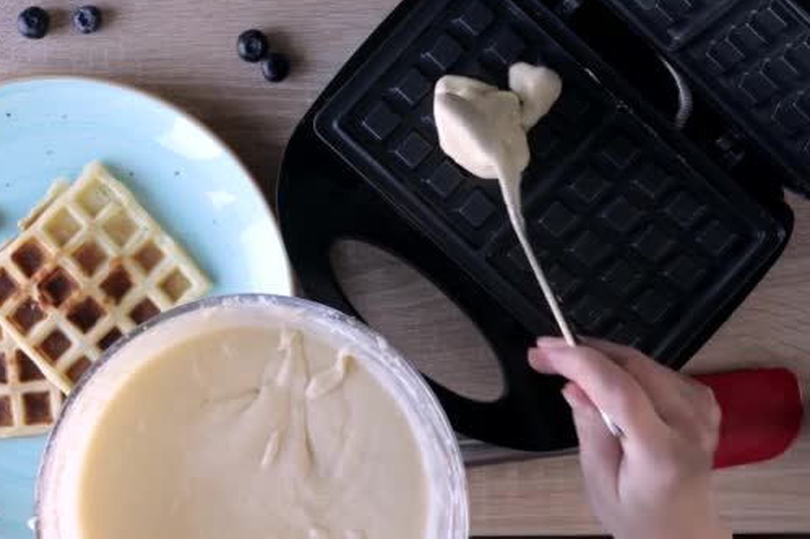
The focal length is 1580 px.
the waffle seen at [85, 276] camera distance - 0.842 meters
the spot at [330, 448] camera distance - 0.701 meters
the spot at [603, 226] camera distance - 0.785 meters
